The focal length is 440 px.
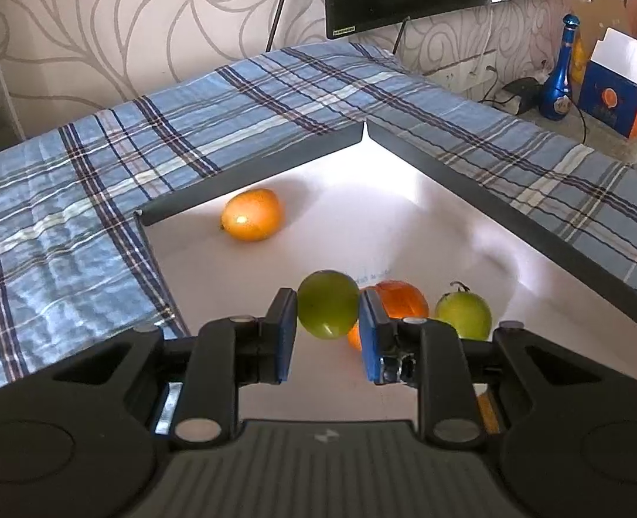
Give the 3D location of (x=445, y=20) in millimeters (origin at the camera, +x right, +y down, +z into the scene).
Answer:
(278, -509, 823)

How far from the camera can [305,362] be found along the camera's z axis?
212 millimetres

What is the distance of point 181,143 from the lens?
0.37 m

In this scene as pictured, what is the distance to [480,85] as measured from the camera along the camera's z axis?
1.03 meters

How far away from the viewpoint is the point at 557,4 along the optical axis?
109.8 cm

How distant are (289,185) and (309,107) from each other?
0.15 m

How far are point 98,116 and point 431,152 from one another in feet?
1.05

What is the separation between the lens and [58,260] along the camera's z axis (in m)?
0.27

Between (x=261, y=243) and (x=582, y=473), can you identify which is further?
(x=261, y=243)

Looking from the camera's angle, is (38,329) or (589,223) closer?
(38,329)

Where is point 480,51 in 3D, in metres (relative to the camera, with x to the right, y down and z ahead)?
(0.409, -0.511, 0.959)

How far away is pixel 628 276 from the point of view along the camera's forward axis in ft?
0.74

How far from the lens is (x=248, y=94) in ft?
1.40

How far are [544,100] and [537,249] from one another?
3.643ft

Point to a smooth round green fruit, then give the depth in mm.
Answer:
[327,311], 156 mm

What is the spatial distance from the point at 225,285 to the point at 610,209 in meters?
0.27

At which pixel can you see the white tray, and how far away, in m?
(329,240), 0.271 m

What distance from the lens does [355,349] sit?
0.700 feet

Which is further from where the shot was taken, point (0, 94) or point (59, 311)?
point (0, 94)
